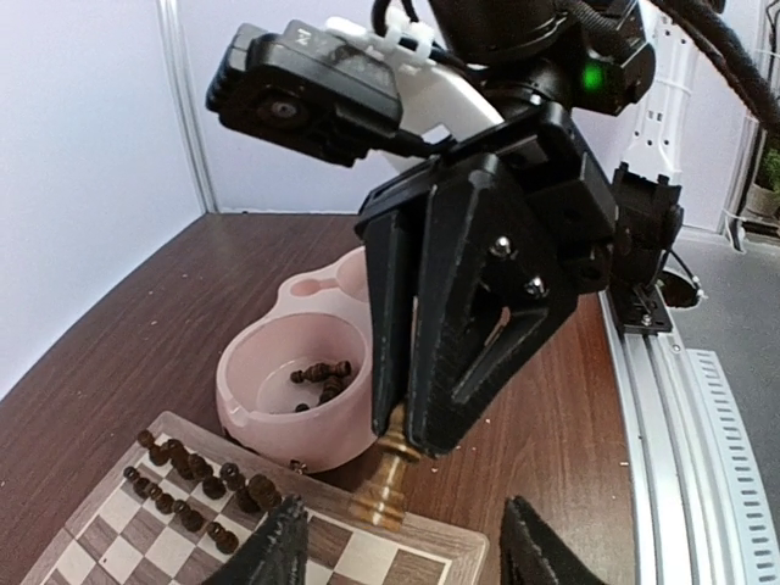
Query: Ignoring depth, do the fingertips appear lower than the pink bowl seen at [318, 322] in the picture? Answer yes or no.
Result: Yes.
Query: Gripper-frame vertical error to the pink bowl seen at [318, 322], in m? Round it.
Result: Shift 0.08 m down.
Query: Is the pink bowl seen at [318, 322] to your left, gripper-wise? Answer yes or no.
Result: Yes.
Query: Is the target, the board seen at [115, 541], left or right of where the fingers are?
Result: Left.
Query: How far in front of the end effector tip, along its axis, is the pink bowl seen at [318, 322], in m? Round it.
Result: Looks like 0.28 m.
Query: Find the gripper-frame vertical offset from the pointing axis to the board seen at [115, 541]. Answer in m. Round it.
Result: Move 0.16 m down.
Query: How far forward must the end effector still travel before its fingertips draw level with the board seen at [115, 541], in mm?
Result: Still 58 mm.
